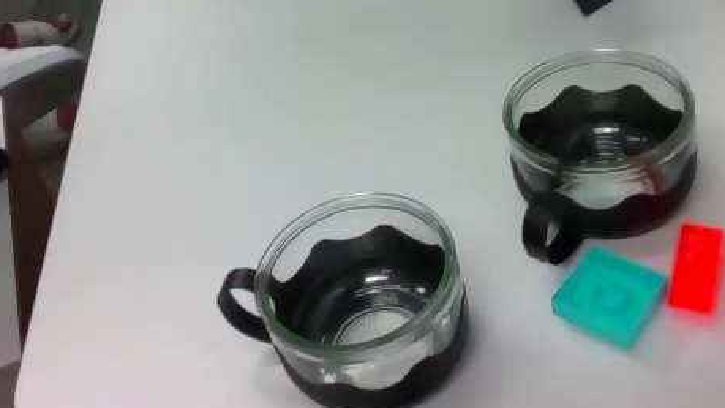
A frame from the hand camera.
**Treating the picture as a map oriented with south at the top, which is further south: the green block located at column 610, row 296 or the cup handle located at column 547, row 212?**
The cup handle

**Compared with the spot now at the image centre, does the cup handle slip out of the picture earlier or later when the camera turns left?**
Earlier

**Pushing the cup handle from its left side in the image, would it travel toward the edge or the middle of the photo?**
The edge

